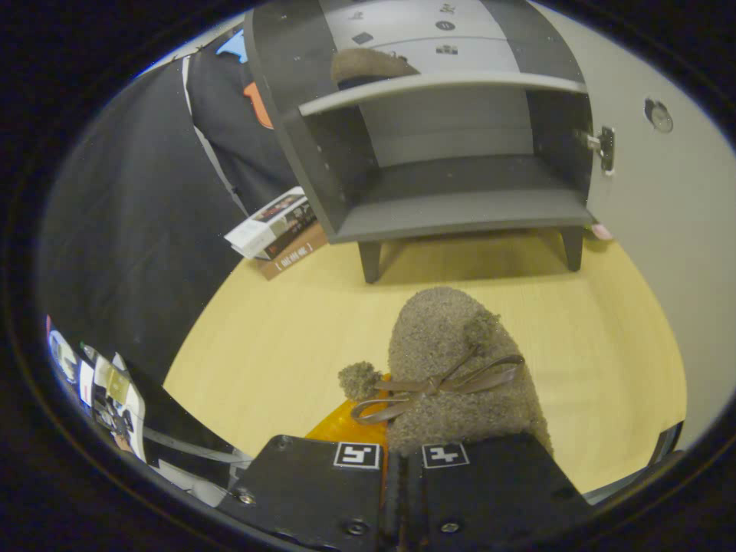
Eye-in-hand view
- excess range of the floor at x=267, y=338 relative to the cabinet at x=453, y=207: 3.8 inches
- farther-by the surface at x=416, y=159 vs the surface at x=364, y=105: 3.3 inches
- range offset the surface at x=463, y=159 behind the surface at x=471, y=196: 4.2 inches
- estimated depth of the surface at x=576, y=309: 10.1 inches
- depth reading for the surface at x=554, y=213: 9.5 inches
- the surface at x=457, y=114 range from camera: 14.4 inches
